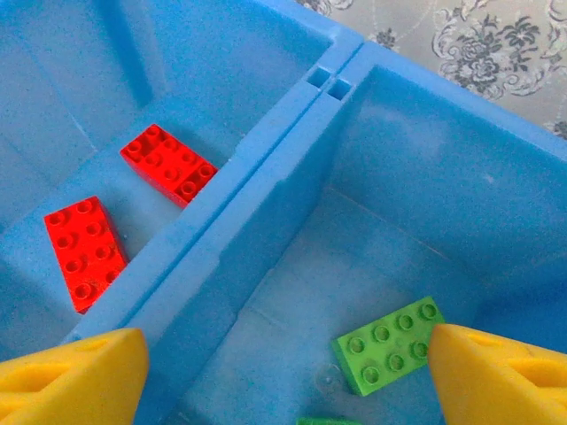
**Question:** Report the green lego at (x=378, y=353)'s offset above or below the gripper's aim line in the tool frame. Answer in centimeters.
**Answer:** Go 7.7 centimeters down.

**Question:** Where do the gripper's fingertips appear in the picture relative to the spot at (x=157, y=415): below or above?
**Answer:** In the picture, the gripper's fingertips are above the spot at (x=157, y=415).

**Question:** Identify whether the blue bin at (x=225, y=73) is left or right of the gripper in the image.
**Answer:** From what I can see, left.

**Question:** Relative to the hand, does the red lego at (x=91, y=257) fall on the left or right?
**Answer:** Confirmed: left.

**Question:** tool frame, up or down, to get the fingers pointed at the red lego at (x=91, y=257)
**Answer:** Shift down.

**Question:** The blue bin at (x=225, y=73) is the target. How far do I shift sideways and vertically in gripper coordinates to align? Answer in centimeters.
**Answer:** It's 3.8 centimeters left and 5.9 centimeters up.

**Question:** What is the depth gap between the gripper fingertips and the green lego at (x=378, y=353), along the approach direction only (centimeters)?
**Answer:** 6.7 centimeters.

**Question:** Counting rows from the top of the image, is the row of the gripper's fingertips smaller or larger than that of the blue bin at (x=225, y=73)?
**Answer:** The row number is larger for the gripper's fingertips.

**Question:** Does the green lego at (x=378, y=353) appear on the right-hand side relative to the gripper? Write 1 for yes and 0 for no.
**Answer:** 1

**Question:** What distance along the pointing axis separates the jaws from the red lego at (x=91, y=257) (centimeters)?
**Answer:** Roughly 9.7 centimeters.

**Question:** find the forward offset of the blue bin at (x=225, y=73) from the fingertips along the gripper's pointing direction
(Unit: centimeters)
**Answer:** Close to 16.7 centimeters.

